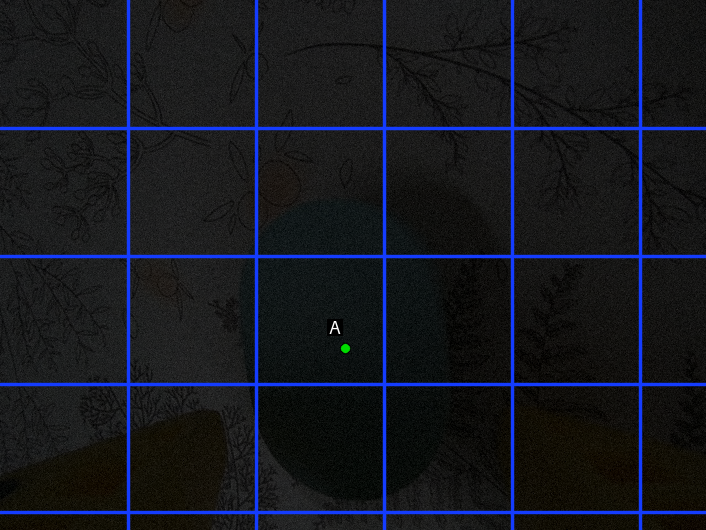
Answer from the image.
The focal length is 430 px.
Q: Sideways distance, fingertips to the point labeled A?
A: Left: 0.3 centimetres.
